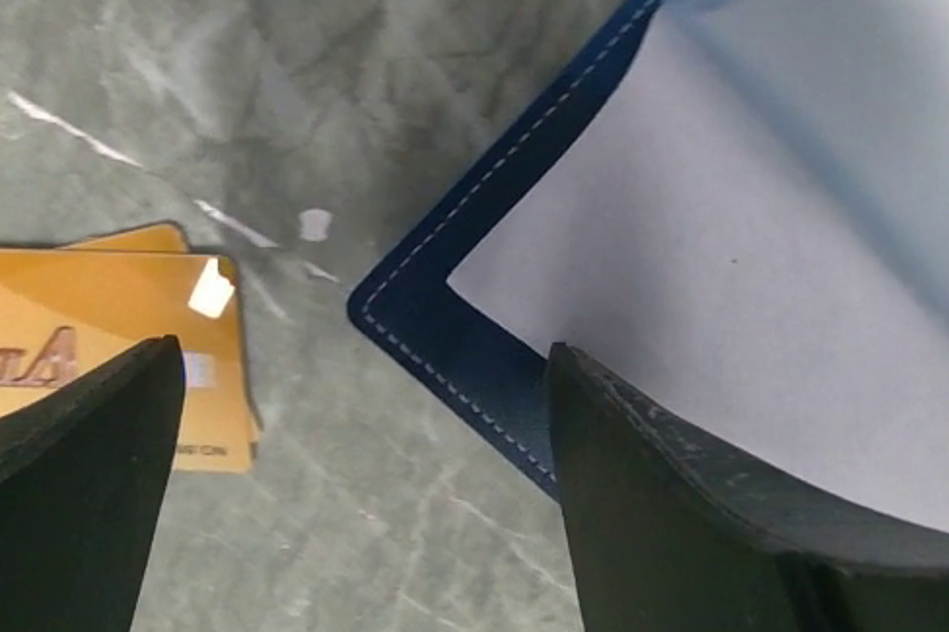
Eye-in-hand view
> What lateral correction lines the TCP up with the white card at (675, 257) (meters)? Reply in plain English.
Measured left/right from the fingertips, the white card at (675, 257) sits 0.055 meters right.
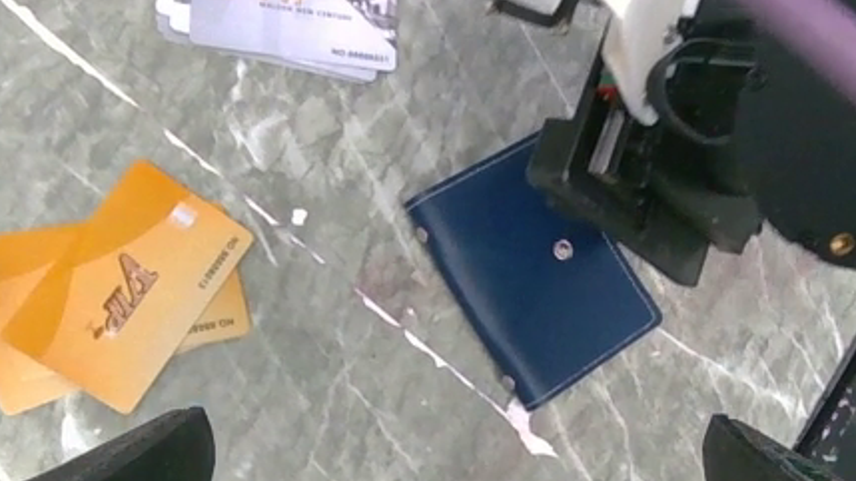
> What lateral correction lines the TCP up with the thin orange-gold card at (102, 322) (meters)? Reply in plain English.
Measured left/right from the fingertips, the thin orange-gold card at (102, 322) sits 0.142 meters left.
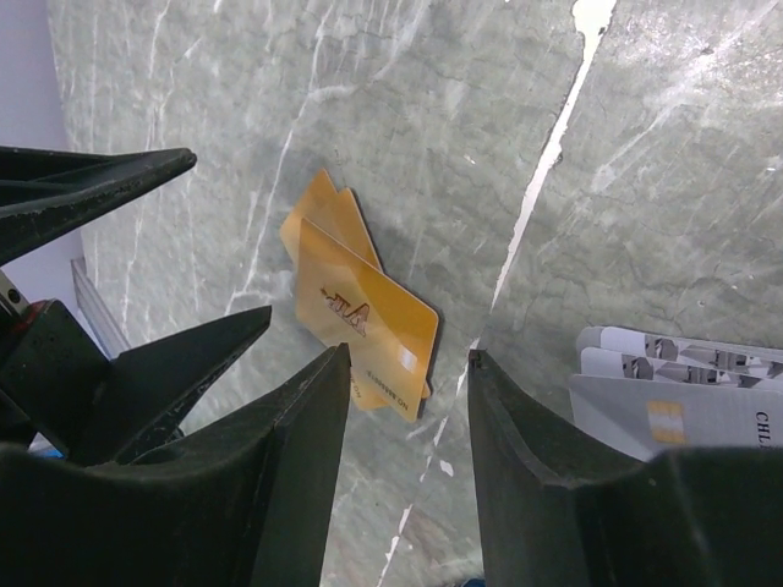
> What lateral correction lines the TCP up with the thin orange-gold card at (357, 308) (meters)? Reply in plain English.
Measured left/right from the fingertips, the thin orange-gold card at (357, 308) sits 0.023 meters left.
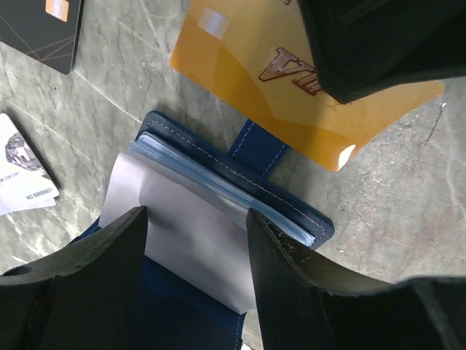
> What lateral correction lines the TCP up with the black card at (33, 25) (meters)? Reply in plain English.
Measured left/right from the fingertips, the black card at (33, 25) sits 0.075 meters left.
